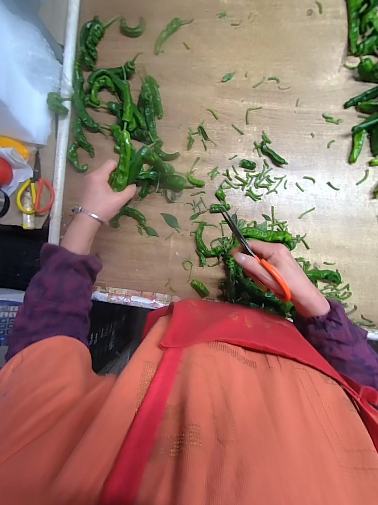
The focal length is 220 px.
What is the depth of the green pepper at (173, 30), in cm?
53.9
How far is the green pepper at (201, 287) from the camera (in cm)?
54.2
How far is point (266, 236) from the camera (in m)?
0.51
